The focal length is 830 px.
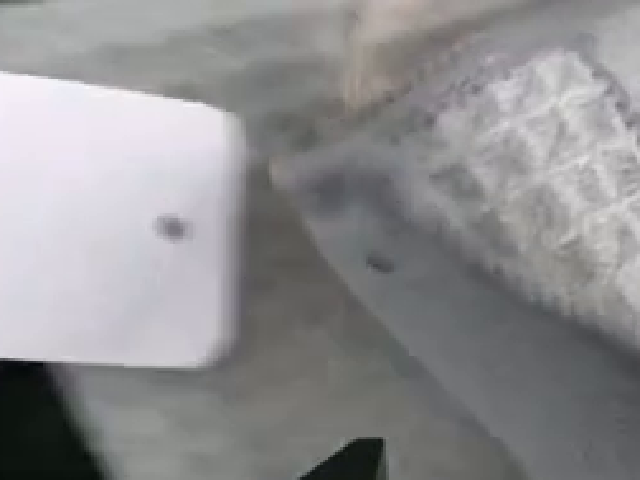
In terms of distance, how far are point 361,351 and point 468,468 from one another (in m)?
0.030

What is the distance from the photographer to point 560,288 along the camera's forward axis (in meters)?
0.096

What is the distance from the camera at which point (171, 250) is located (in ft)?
0.402

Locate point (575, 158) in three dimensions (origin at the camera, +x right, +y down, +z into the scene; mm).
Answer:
(31, -10, 97)

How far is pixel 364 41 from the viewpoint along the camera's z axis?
14.9cm

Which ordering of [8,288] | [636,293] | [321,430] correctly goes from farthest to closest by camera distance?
1. [321,430]
2. [8,288]
3. [636,293]

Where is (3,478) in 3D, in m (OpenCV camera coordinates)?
(-0.044, 0.034, 0.121)

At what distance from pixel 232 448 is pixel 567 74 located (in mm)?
77

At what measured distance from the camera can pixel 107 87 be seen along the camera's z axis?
133 millimetres

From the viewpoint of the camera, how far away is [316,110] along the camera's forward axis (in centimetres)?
14.4

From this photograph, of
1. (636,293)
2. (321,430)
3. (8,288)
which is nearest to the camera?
(636,293)

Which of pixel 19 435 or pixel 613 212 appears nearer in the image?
pixel 613 212

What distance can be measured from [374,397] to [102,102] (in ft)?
0.208

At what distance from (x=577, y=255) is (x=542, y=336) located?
0.015 meters

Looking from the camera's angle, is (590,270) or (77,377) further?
(77,377)

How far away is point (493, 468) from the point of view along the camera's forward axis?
0.480 ft

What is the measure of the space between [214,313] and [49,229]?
25 mm

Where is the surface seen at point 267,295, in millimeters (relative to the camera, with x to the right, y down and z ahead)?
(-8, 9, 137)

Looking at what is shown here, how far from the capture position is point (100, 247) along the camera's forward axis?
119 mm

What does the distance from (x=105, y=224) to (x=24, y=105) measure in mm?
18

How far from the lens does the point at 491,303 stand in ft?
0.346

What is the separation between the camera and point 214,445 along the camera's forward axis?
13.2 cm
